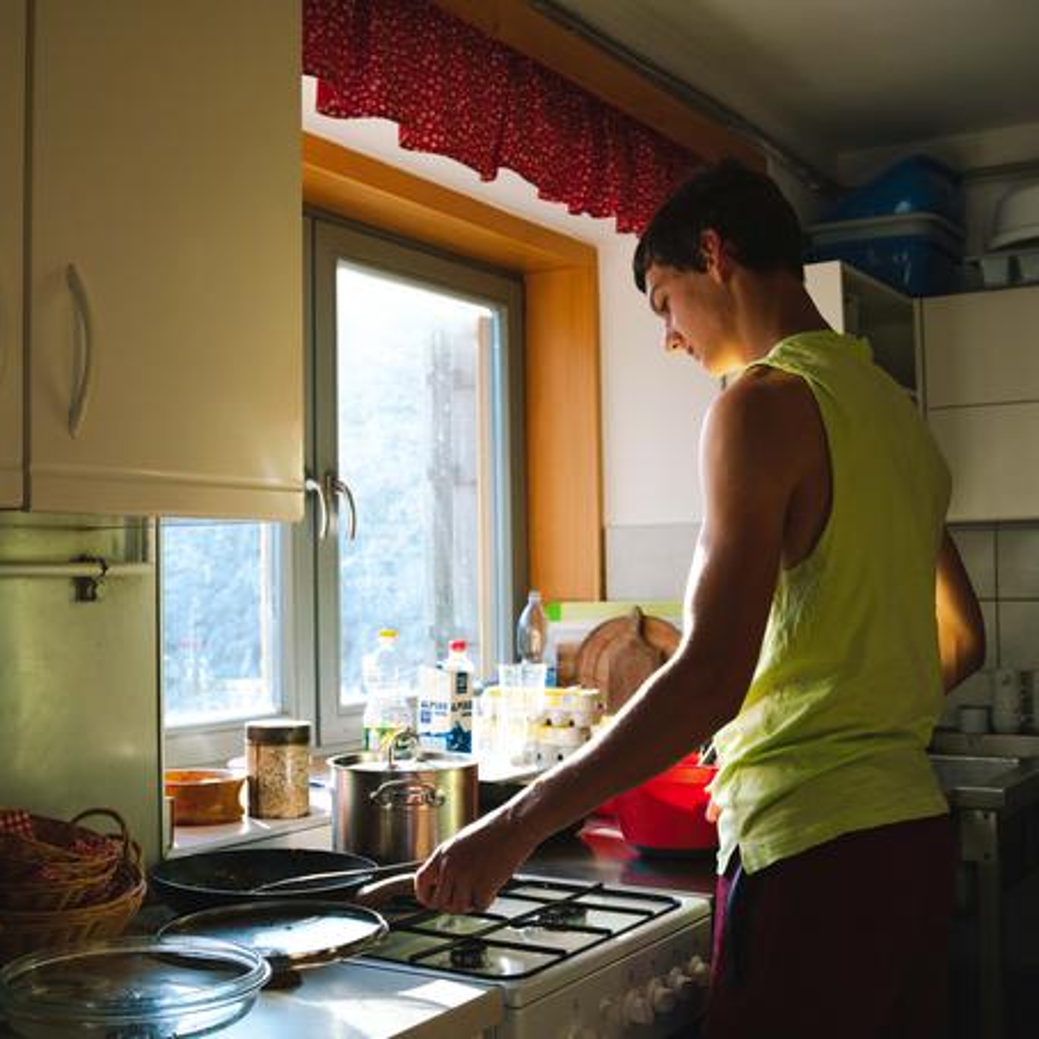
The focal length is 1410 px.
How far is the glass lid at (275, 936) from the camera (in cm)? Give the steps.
Edge pixels: (161, 934), (387, 934)
True size ≈ 24.4 cm
Size in pixels = 387 - 161 = 226 px
Depth = focal length × true size / size in pixels = 1410 × 24.4 / 226 = 152.2 cm
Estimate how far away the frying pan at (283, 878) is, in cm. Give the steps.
Edge pixels: (152, 885), (415, 863)
True size ≈ 32.3 cm
Size in pixels = √((415 - 152)² + (885 - 863)²) = 264 px
Depth = focal length × true size / size in pixels = 1410 × 32.3 / 264 = 172.5 cm
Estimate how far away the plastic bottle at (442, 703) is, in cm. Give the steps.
Edge pixels: (455, 639), (448, 752)
True size ≈ 19.7 cm
Size in pixels = √((455 - 448)² + (752 - 639)²) = 113 px
Depth = focal length × true size / size in pixels = 1410 × 19.7 / 113 = 245.8 cm
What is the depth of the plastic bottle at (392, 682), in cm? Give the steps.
Edge pixels: (387, 627), (386, 753)
True size ≈ 23.0 cm
Size in pixels = √((387 - 386)² + (753 - 627)²) = 126 px
Depth = focal length × true size / size in pixels = 1410 × 23.0 / 126 = 257.4 cm
